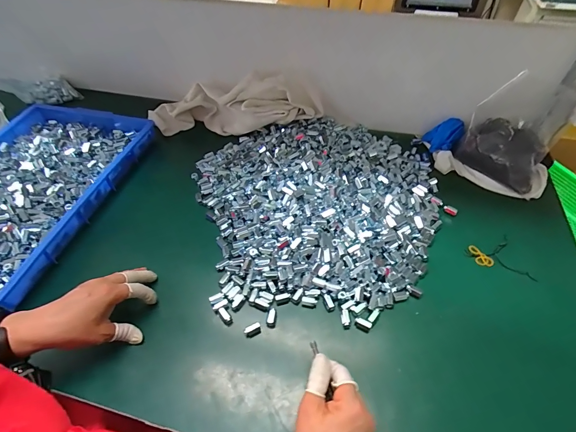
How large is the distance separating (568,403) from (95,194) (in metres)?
0.73

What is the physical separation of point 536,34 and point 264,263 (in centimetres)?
57.1

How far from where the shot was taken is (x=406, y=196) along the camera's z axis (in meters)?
0.56

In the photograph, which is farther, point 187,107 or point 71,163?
point 187,107

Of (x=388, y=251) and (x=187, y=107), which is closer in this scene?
(x=388, y=251)

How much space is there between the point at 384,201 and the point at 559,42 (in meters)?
0.38

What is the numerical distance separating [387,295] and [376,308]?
26 millimetres

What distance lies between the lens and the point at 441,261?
0.49m

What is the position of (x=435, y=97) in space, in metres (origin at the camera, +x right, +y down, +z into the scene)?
(0.286, -0.228, 0.618)

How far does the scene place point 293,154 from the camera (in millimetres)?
601

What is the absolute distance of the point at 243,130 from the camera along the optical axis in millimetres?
691

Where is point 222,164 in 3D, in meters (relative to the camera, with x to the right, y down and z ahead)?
(-0.127, -0.100, 0.624)

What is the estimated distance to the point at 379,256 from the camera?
0.48 meters

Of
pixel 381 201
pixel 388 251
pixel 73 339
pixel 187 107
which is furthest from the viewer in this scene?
pixel 187 107

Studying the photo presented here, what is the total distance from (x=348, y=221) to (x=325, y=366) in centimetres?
22.7

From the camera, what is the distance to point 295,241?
0.49 metres

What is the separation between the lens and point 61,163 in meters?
0.62

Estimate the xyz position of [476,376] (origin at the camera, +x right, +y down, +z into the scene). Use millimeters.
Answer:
(246, 209, 417)

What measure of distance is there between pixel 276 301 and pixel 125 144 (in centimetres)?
46.0

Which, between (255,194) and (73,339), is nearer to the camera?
(73,339)

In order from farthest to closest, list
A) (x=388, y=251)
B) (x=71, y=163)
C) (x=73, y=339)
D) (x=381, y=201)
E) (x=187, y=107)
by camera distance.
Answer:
(x=187, y=107), (x=71, y=163), (x=381, y=201), (x=388, y=251), (x=73, y=339)

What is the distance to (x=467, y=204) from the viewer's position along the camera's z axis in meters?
0.57

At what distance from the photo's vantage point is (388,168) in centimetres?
59.4
